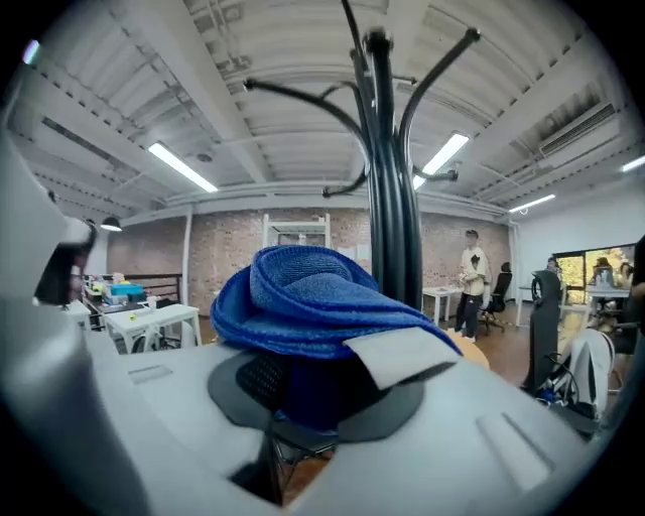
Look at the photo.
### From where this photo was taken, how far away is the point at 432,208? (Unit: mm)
Roughly 2645 millimeters

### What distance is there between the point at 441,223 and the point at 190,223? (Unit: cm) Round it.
Roughly 535 centimeters

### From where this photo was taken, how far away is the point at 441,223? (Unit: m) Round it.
Roughly 2.63 meters

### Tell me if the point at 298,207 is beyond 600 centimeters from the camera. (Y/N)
N

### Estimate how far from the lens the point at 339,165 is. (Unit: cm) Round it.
Roughly 233 centimeters

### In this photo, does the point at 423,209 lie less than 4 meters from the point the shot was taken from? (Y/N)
Y

